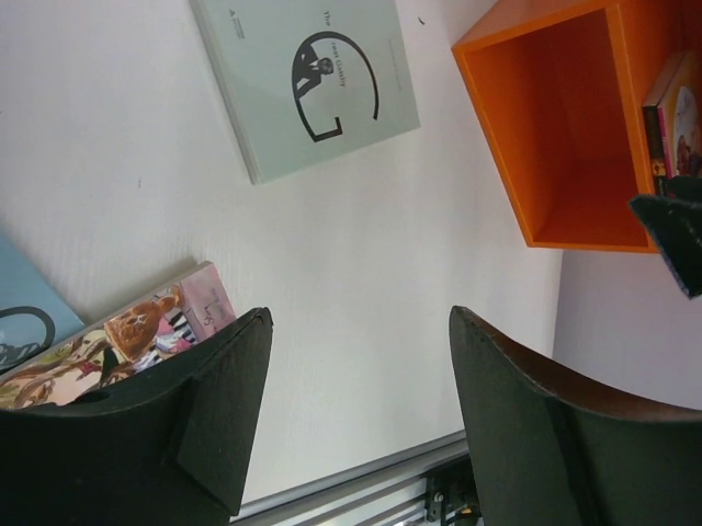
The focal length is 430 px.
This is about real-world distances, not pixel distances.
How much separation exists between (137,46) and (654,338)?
84.0 cm

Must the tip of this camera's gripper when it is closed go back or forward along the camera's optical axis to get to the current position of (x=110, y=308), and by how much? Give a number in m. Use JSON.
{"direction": "forward", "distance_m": 0.154}

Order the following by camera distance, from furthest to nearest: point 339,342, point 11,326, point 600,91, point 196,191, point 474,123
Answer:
point 600,91
point 474,123
point 339,342
point 196,191
point 11,326

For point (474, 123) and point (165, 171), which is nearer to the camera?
point (165, 171)

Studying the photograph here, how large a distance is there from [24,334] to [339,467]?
330mm

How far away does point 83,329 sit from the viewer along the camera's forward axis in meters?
0.285

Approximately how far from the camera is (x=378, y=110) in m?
0.440

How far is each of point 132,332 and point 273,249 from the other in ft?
0.452

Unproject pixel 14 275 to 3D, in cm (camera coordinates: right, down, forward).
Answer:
(-20.9, 0.7, 25.9)

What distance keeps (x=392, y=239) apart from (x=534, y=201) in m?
0.326

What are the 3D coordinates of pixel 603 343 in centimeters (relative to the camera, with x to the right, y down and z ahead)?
(45.6, 14.8, 78.4)

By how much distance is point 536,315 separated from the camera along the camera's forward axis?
0.757 m

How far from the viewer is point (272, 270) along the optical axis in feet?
1.282

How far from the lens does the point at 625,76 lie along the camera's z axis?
44.6 cm

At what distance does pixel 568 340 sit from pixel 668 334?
16.4 centimetres

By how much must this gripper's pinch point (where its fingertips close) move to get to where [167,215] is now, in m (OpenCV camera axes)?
(-0.145, -0.056, 0.176)

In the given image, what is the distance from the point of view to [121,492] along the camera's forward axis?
62 mm

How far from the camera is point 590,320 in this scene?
2.625ft

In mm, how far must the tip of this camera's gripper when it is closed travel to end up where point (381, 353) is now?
359

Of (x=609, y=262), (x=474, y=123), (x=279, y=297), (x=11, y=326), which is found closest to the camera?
(x=11, y=326)

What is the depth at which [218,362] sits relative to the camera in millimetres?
96

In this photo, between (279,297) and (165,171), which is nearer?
(165,171)

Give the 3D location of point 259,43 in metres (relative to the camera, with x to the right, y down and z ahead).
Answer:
(-0.079, -0.180, 0.347)

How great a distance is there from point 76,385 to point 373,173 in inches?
12.92

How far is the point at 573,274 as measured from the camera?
824 millimetres

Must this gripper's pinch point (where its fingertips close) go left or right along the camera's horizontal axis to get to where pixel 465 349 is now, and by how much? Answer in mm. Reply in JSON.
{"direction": "right", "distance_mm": 31}

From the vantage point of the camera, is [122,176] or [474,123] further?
[474,123]
